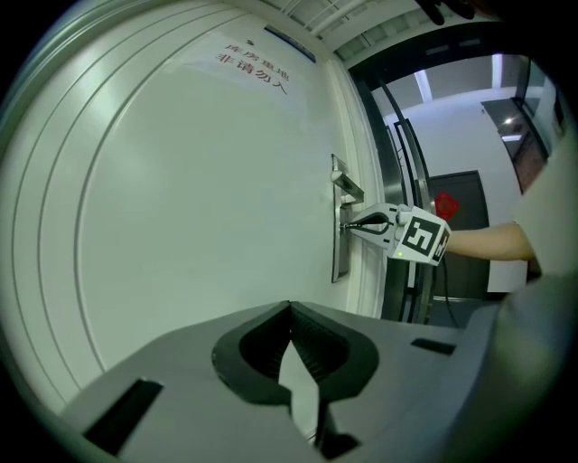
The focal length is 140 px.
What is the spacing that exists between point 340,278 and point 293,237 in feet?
0.622

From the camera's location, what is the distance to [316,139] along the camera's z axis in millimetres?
309

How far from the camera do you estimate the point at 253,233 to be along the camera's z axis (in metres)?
0.197

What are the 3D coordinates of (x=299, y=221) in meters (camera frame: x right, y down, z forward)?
(0.016, -0.020, 0.254)

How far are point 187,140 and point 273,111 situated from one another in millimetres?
187

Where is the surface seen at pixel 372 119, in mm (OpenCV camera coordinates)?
(510, -701, 635)

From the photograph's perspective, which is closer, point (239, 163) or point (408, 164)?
point (239, 163)

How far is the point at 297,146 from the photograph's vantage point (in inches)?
10.43

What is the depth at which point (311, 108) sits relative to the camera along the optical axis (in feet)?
1.024

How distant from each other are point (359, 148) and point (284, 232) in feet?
1.399

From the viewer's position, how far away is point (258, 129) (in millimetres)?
209

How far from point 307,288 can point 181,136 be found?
0.329 metres

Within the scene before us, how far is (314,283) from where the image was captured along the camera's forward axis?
0.270 meters

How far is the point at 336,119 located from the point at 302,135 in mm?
256

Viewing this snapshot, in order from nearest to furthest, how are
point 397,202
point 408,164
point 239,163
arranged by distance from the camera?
1. point 239,163
2. point 397,202
3. point 408,164

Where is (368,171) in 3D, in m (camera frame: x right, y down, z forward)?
(0.266, -0.206, 0.407)

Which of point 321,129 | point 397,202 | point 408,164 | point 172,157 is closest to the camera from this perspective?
point 172,157

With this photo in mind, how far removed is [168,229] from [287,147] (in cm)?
24.6

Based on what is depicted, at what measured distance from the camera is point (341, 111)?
0.431 meters

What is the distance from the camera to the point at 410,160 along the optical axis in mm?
1054

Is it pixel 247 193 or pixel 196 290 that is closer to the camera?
pixel 196 290

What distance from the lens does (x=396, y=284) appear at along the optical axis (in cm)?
49.3

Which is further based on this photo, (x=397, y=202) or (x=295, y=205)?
(x=397, y=202)
